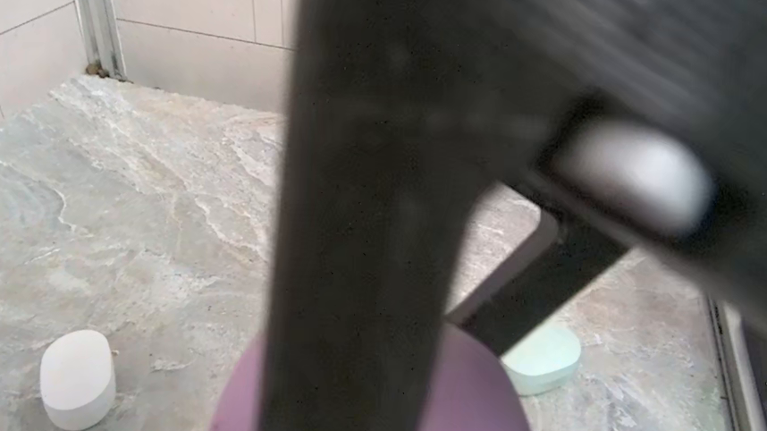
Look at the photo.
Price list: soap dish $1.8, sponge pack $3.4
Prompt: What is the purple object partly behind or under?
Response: The purple object is partly behind the dark upright part of the gripper.

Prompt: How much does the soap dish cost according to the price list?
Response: The soap dish costs $1.8.

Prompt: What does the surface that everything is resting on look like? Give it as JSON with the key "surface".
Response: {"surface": "grey marbled stone-look surface with pale veins"}

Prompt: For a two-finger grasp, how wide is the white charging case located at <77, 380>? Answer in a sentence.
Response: To fit around the white charging case located at <77, 380>, the fingers should spread 1.7 inches.

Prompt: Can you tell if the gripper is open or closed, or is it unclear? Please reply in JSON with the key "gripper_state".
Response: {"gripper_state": "unclear"}

